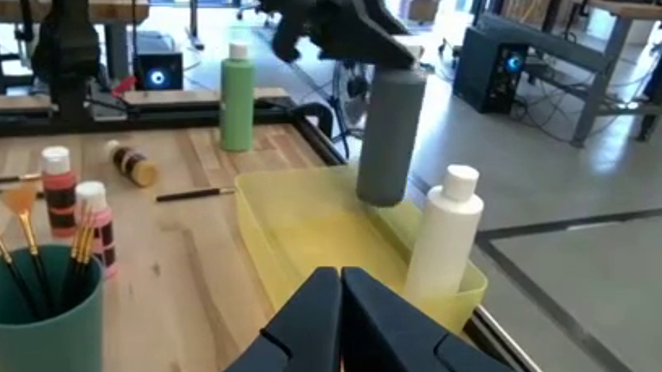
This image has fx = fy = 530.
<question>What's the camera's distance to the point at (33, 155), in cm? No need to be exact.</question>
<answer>72 cm</answer>
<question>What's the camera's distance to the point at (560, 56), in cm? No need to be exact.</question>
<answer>330 cm</answer>
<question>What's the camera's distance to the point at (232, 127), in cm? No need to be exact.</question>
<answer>80 cm</answer>
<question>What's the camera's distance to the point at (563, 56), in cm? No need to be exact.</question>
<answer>327 cm</answer>
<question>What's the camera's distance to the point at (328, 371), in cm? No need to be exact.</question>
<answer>6 cm</answer>
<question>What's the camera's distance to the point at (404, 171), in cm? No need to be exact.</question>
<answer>51 cm</answer>
